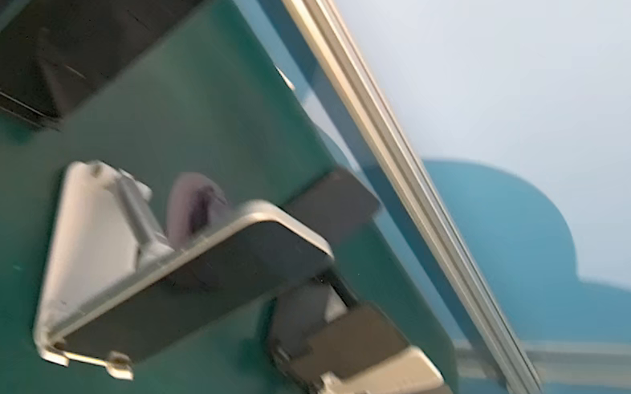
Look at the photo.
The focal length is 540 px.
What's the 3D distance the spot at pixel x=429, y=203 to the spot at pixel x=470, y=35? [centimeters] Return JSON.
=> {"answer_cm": 18}
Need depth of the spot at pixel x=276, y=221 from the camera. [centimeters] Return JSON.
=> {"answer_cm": 24}
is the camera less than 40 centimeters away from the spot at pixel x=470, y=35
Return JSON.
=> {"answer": false}
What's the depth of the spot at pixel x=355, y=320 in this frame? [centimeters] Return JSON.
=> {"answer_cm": 48}
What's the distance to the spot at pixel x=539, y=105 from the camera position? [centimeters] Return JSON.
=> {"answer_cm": 60}
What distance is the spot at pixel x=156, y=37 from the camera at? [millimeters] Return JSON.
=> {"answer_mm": 260}
